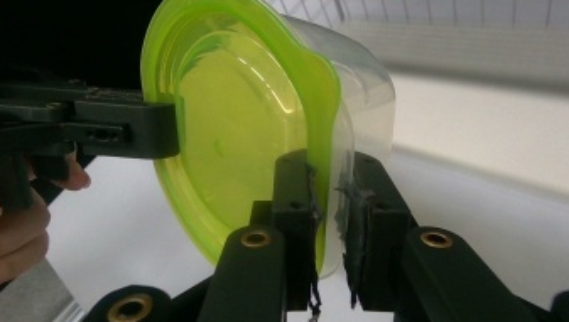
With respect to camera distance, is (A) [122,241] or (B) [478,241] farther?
(A) [122,241]

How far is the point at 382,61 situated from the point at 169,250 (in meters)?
0.278

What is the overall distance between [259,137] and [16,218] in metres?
0.134

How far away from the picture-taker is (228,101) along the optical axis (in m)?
0.153

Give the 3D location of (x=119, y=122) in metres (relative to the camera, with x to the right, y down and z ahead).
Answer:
(-0.062, -0.015, 0.138)

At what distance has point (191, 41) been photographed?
15.3 cm

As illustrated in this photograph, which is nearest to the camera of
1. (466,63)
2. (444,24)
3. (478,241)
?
(478,241)

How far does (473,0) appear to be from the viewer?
14.94 inches

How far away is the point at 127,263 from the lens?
36.2 cm

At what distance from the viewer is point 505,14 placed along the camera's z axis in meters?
0.349

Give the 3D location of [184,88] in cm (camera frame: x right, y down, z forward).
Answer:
(-4.5, -3.3, 16.6)

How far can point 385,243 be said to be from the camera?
0.077 metres

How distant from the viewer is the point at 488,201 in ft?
0.831

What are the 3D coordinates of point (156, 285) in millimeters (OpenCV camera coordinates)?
(-116, 113, 330)

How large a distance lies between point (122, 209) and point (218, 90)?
0.318 metres

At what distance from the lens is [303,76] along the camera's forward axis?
0.099 meters

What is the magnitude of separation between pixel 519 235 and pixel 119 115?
0.790 feet

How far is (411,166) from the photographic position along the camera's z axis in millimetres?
297

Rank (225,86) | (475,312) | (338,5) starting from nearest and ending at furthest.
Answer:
(475,312)
(225,86)
(338,5)

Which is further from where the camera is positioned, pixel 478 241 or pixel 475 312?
pixel 478 241

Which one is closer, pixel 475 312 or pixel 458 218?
pixel 475 312

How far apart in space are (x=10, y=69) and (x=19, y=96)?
0.085ft

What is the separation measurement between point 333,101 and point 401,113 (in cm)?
23.7
